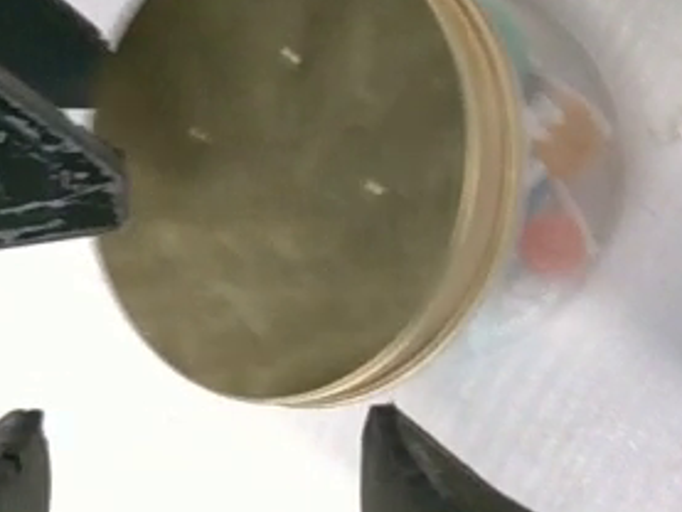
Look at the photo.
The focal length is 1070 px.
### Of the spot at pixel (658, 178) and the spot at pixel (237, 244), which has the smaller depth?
spot at pixel (237, 244)

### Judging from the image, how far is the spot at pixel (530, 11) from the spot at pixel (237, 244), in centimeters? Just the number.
8.5

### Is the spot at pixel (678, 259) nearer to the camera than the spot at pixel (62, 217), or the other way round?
spot at pixel (62, 217)

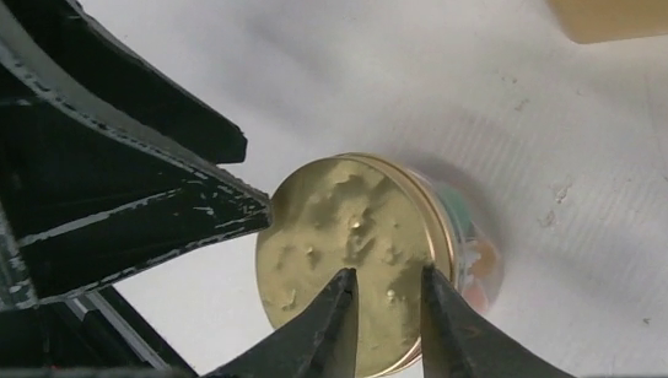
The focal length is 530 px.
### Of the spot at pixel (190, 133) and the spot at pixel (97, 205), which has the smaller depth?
spot at pixel (97, 205)

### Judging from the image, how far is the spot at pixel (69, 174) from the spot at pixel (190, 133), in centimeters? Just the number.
7.5

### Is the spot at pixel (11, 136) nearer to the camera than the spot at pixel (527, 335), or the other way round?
spot at pixel (11, 136)

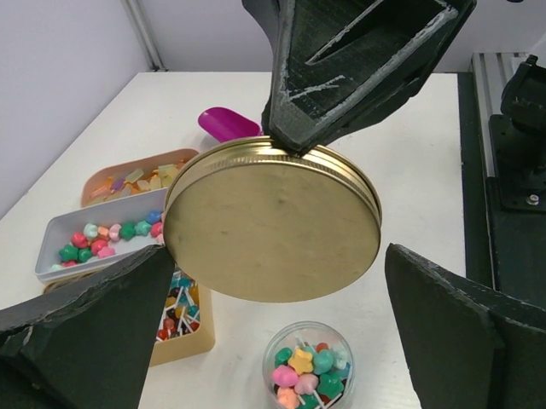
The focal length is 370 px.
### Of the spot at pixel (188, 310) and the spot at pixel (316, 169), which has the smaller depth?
spot at pixel (316, 169)

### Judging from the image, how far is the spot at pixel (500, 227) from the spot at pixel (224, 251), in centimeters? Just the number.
43.9

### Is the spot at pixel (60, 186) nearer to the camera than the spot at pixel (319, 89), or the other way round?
spot at pixel (319, 89)

